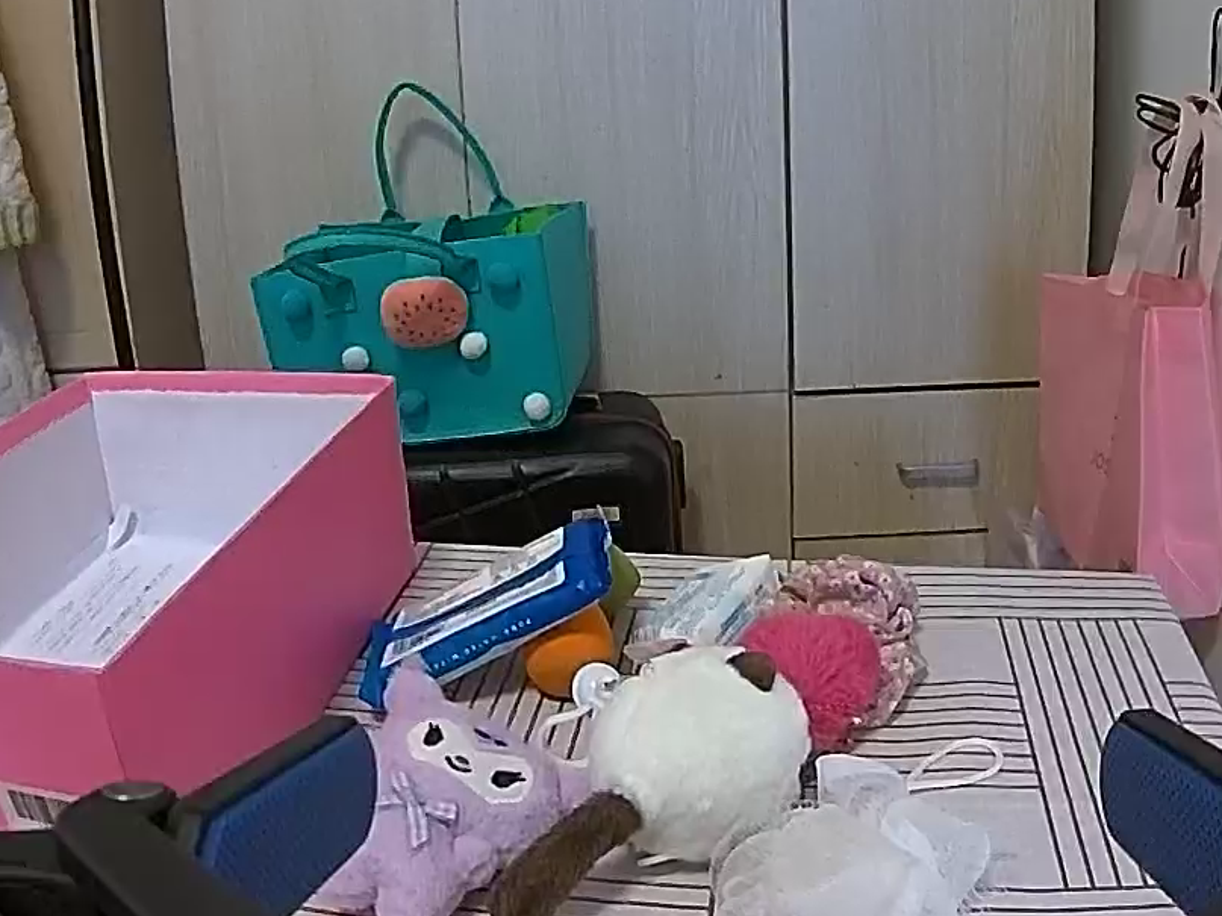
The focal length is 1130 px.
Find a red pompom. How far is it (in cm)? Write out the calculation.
Pixel: (824, 653)
Edges: (788, 611), (861, 717)
Size in the image = √((861 − 788)² + (717 − 611)²) = 129 px
True size ≈ 5.2 cm
Distance = focal length × true size ÷ size in the image = 1130 × 5.2 ÷ 129 = 45.6 cm
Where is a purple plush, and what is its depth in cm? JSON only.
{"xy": [462, 797], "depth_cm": 37.6}
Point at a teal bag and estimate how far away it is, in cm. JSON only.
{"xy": [471, 312], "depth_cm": 106.2}
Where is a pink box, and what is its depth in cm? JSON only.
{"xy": [8, 579], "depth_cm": 51.2}
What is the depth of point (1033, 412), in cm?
133.9
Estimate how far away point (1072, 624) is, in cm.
54.9
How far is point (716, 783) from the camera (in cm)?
37.0
